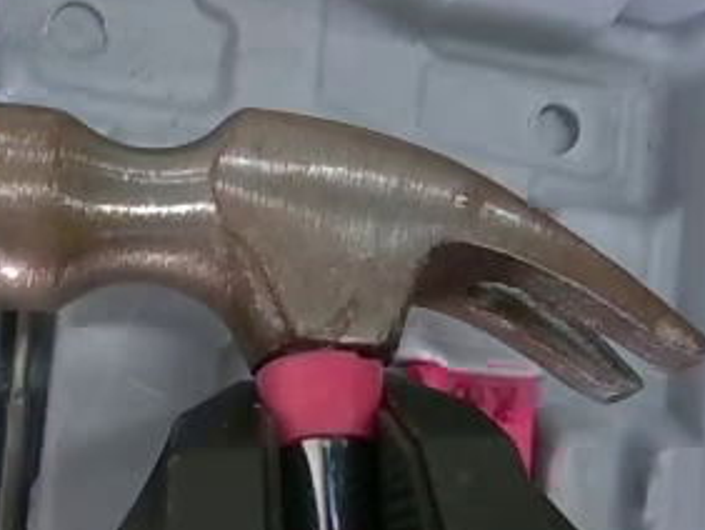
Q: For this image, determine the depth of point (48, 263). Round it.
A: About 9 cm.
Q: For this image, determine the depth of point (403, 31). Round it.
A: About 14 cm.
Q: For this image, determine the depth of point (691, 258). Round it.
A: About 15 cm.
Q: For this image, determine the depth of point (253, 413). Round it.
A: About 9 cm.
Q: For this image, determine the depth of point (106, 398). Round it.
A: About 12 cm.
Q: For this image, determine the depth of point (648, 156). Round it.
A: About 15 cm.
